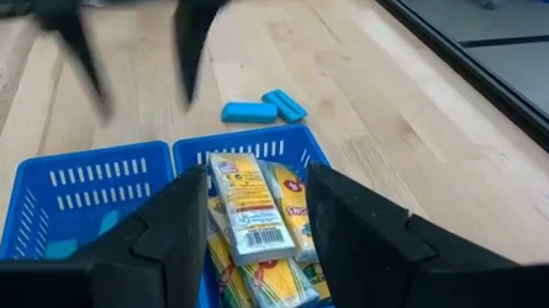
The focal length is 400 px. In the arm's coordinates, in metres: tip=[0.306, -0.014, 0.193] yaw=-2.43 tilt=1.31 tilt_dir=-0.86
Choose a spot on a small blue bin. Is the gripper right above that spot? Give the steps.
Small blue bin: pixel (283, 144)
Where the gripper would land: below the image
Gap right in the image ~ 0.043 m
Gap up in the image ~ 0.179 m
Image right, in the arm's axes = (cos(yaw), sin(yaw)) = (cos(-2.43), sin(-2.43)) = (-0.757, -0.653)
Image up, in the arm's axes = (-sin(yaw), cos(yaw)) = (0.653, -0.757)
Move = gap right * image right + gap up * image up = 0.043 * (-0.757, -0.653) + 0.179 * (0.653, -0.757) = (0.084, -0.164) m
New position = tip + move = (0.306, -0.014) + (0.084, -0.164) = (0.390, -0.178) m
Distance to move = sqrt(0.084**2 + (-0.164)**2) = 0.184 m
Lined up (within 0.02 m)? 0.184 >= 0.02, so no
